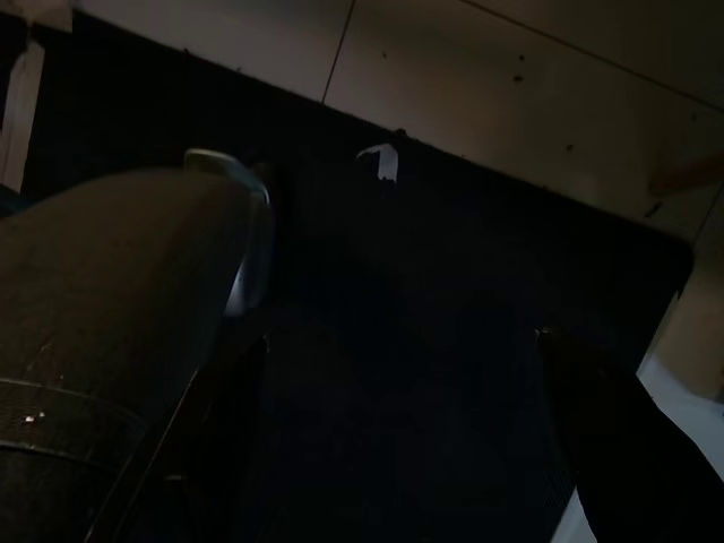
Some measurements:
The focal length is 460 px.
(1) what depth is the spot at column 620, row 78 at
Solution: 22.6 in or so.
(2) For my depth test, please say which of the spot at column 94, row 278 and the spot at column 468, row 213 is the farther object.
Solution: Looks like the spot at column 468, row 213.
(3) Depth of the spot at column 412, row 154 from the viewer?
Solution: The spot at column 412, row 154 sits about 23.3 in away.
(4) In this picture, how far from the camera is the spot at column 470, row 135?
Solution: 23.2 in, roughly.
